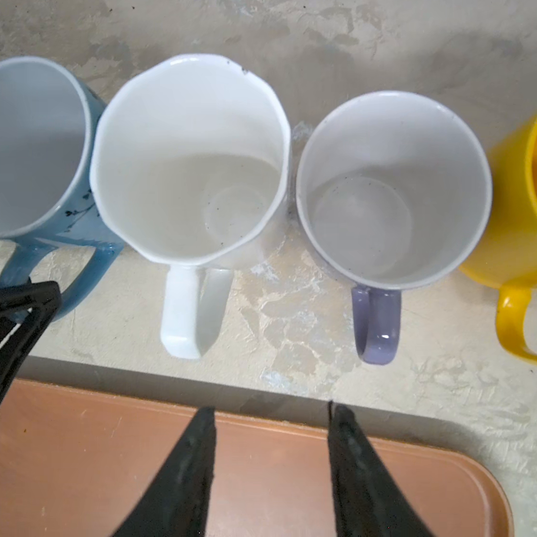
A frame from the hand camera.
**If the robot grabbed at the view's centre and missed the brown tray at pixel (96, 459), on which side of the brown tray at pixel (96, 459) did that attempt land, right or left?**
Right

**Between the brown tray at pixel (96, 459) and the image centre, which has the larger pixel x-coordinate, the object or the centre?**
The centre

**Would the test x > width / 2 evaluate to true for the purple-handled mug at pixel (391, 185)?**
Yes

